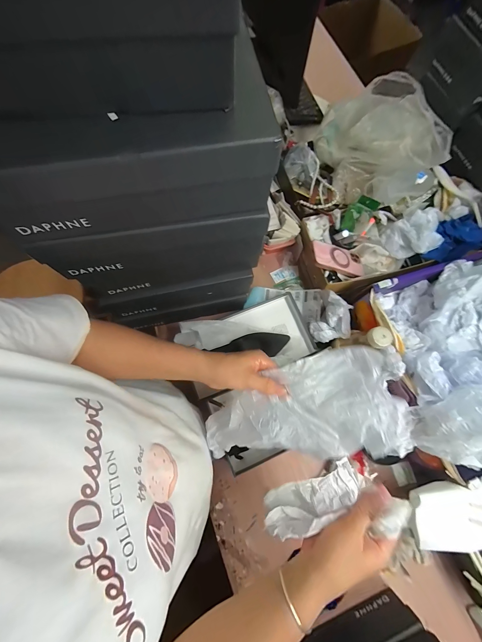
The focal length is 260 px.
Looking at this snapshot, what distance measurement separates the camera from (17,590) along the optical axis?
148 mm

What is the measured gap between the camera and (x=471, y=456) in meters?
0.416

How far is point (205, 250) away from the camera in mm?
378

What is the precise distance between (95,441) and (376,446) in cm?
32.9

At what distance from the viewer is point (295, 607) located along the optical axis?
0.908 feet

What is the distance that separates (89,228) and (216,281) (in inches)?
9.78

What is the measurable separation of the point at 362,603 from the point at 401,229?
794mm

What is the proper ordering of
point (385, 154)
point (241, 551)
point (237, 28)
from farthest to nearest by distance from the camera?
point (385, 154)
point (241, 551)
point (237, 28)

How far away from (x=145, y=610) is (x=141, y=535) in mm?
47

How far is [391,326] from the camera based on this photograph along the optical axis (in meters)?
0.536

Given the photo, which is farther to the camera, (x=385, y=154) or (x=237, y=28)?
(x=385, y=154)

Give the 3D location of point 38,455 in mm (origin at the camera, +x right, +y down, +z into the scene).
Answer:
(-147, 97, 189)

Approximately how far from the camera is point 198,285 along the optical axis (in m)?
0.504

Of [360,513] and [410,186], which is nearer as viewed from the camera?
[360,513]

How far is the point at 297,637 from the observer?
0.876 ft

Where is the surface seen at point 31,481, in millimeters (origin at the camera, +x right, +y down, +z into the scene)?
(-144, 111, 179)

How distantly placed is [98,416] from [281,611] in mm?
285

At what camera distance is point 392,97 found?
2.075ft

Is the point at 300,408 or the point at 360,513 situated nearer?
the point at 360,513

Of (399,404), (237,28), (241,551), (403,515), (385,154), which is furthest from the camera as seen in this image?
(385,154)

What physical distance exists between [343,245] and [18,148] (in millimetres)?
599

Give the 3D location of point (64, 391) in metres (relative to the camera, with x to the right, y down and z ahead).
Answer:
(-0.158, 0.064, 0.234)

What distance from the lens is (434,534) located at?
48.6cm
